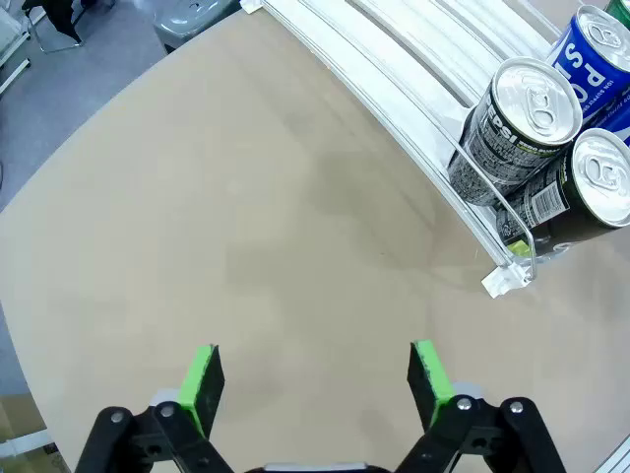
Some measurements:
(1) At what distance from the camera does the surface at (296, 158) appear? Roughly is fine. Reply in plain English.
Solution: Somewhere near 11 inches.
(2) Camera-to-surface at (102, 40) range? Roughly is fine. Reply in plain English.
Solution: Depth: 59 inches.
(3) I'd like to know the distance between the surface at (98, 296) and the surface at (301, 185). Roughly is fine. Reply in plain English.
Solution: Best guess: 8 inches.
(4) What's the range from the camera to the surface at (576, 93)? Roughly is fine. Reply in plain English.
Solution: Maybe 6 inches.
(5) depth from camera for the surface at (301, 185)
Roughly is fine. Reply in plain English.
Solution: Close to 11 inches.
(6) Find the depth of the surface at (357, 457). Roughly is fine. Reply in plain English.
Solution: Estimated at 9 inches.
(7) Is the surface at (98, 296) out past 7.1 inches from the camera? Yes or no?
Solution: yes
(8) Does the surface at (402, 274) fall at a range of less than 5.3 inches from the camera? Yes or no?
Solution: no
